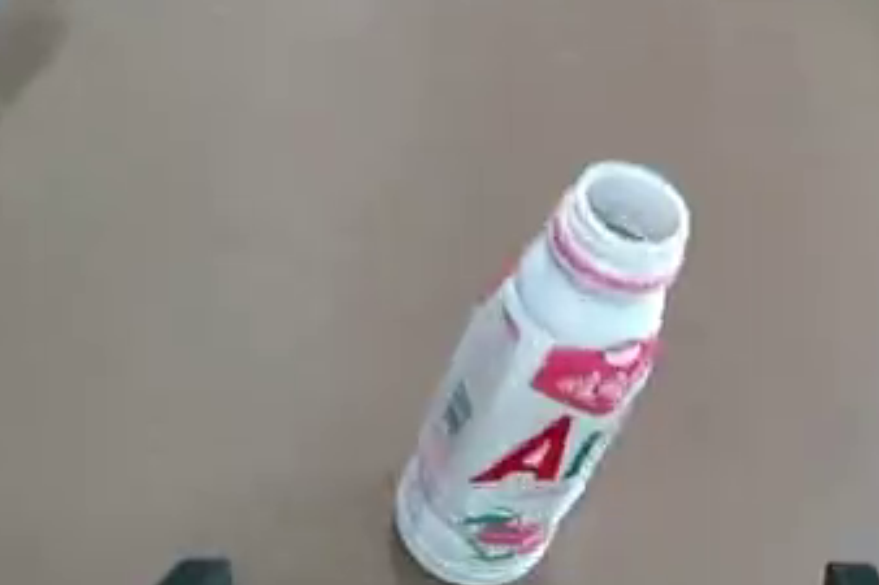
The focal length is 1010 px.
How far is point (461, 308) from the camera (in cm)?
50.5
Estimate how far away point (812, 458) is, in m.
0.514
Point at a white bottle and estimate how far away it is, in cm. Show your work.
Position in the image: (552, 360)
Edges: (466, 331), (623, 417)
Span in the image = √((623 - 466)² + (417 - 331)²) = 179 px
Actual span ≈ 5.9 cm
Distance from the camera = focal length × actual span / span in the image = 1010 × 5.9 / 179 = 33.3 cm
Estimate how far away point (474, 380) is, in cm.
33.6
